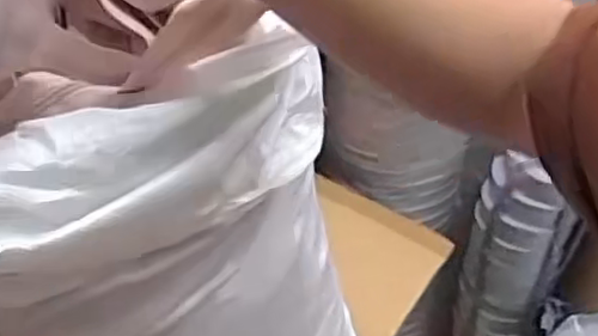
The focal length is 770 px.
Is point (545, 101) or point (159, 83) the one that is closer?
point (545, 101)

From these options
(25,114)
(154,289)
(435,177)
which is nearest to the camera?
(25,114)

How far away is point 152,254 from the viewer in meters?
0.487

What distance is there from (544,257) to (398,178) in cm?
21.5

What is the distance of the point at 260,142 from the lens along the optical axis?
0.527 m

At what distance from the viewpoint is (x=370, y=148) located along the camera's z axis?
1033mm

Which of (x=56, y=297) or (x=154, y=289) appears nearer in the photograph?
(x=56, y=297)

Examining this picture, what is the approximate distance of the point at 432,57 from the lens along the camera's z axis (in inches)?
16.85

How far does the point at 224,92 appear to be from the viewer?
0.476 metres

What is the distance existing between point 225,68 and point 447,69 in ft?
0.466

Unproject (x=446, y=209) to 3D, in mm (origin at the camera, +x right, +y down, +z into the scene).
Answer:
(203, 58, 1120)

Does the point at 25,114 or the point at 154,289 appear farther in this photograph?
the point at 154,289

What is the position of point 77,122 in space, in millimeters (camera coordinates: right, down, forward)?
(-126, -26, 423)

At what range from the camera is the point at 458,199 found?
112.4cm

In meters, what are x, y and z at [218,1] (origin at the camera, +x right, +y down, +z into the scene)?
(-0.047, -0.097, 0.441)

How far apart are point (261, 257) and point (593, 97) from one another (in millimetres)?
276

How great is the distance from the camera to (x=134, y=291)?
49.9 centimetres

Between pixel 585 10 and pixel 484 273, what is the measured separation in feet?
2.587

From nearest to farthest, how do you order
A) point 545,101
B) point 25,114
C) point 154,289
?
point 545,101 < point 25,114 < point 154,289

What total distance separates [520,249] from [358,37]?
2.427ft

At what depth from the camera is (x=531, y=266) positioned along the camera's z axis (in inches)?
43.07

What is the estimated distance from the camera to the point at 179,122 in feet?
1.464

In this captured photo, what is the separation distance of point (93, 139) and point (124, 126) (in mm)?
20
